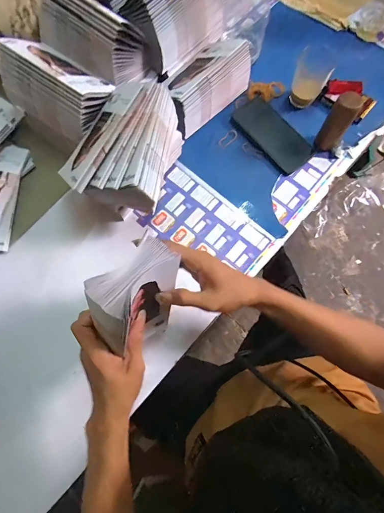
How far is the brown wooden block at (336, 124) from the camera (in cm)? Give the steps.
Edge pixels: (356, 92), (319, 151)
Actual size across the line of sight ≈ 12.3 cm
Size in pixels = sqrt((356 - 319)^2 + (151 - 92)^2) = 70 px
Focal length ≈ 300 px
Distance from the camera = focal length * actual size / size in pixels = 300 * 12.3 / 70 = 52.7 cm
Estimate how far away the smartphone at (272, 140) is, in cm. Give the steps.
Edge pixels: (242, 104), (303, 165)
Actual size across the line of sight ≈ 16.8 cm
Size in pixels = sqrt((303 - 242)^2 + (165 - 104)^2) = 86 px
Distance from the camera = focal length * actual size / size in pixels = 300 * 16.8 / 86 = 58.6 cm
